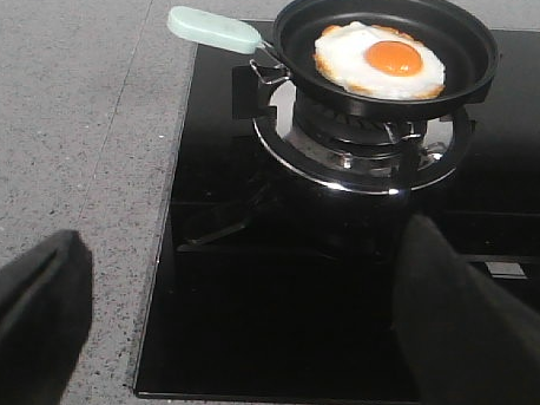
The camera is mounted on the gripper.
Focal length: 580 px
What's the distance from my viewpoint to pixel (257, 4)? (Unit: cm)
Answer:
63.4 centimetres
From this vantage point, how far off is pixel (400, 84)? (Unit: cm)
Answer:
40.5 centimetres
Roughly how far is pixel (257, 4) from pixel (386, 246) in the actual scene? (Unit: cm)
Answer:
35.9 centimetres
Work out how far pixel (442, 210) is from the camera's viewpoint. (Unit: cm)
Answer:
42.0 centimetres
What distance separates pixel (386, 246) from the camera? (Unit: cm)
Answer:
39.5 centimetres
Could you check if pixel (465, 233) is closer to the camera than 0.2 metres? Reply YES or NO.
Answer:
NO
